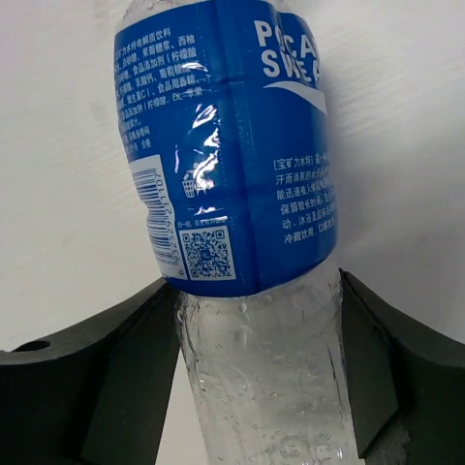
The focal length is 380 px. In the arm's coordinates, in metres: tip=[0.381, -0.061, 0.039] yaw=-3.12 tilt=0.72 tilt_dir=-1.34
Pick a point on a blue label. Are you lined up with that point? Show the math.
Blue label: at (229, 145)
Spot straight below the gripper: (263, 280)
Error right in the image ≈ 0.002 m
Error up in the image ≈ 0.049 m
Image right, in the arm's axes = (cos(yaw), sin(yaw)) = (cos(-3.12), sin(-3.12)) = (-1.000, -0.022)
Image up, in the arm's axes = (-sin(yaw), cos(yaw)) = (0.022, -1.000)
Move = error right × image right + error up × image up = 0.002 × (-1.000, -0.022) + 0.049 × (0.022, -1.000) = (-0.001, -0.049) m
Target = tip + move = (0.381, -0.061) + (-0.001, -0.049) = (0.380, -0.110) m
Length of the move = √((-0.001)² + (-0.049)²) = 0.049 m
Lined up (within 0.02 m)? 0.049 ≥ 0.02, so no
